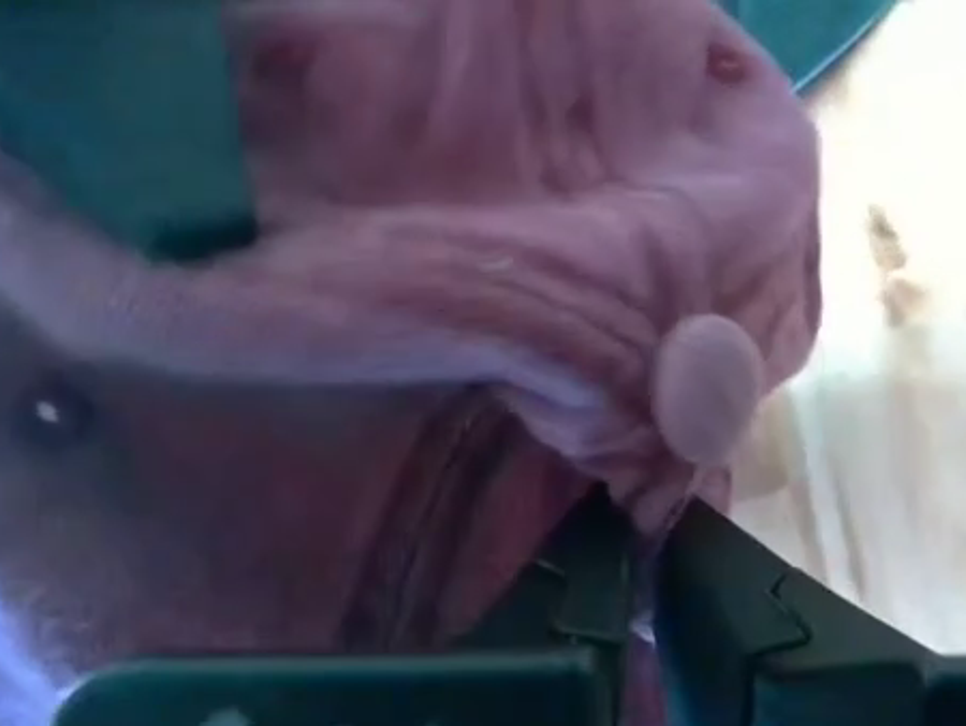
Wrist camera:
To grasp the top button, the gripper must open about 13 mm.
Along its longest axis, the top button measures 20 mm.
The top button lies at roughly 86 mm from the camera.
